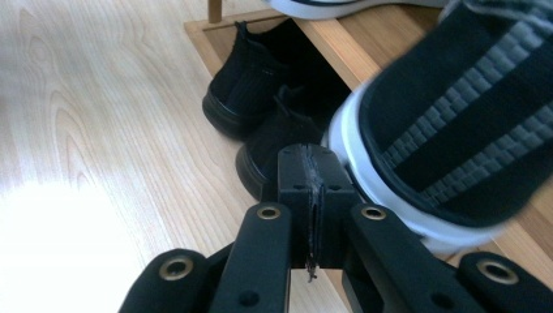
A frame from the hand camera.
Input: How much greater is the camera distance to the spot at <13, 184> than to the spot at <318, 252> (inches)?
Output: 7.4
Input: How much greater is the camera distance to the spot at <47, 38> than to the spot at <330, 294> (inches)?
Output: 3.3
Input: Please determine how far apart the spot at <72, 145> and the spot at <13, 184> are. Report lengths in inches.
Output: 2.4
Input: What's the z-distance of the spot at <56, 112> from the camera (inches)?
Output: 12.4
